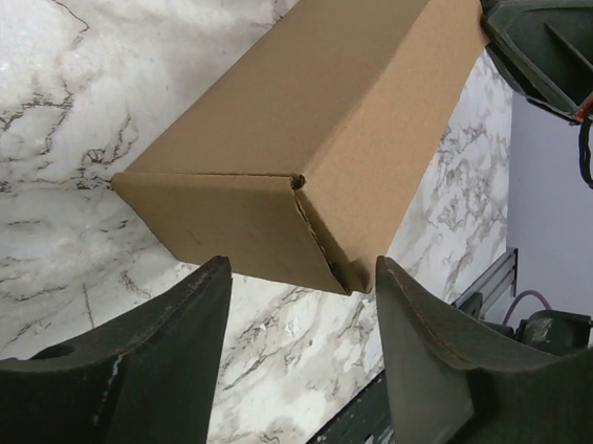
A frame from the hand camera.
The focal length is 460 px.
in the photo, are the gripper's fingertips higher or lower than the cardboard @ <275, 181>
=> lower
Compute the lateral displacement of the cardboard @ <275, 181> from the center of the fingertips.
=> left: 0.007 m
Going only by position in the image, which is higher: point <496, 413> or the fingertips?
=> the fingertips
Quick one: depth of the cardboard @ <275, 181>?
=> 0.132 m
